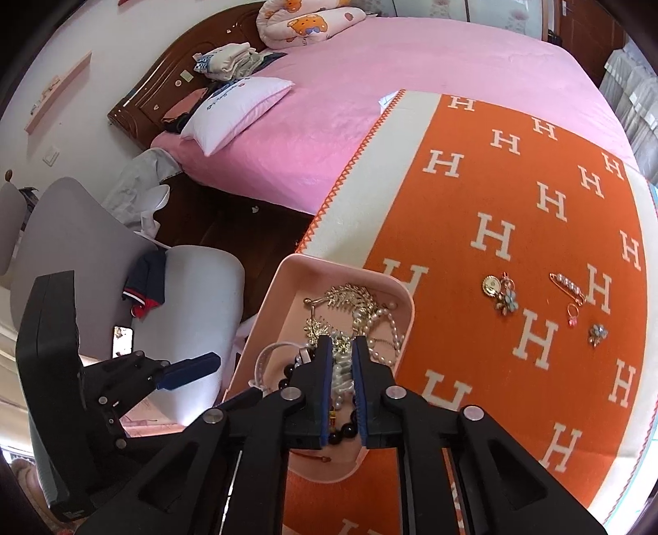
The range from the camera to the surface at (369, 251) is 9.4 inches.
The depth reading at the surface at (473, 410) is 2.4 inches.
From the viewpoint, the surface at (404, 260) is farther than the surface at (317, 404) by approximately 6.1 inches.
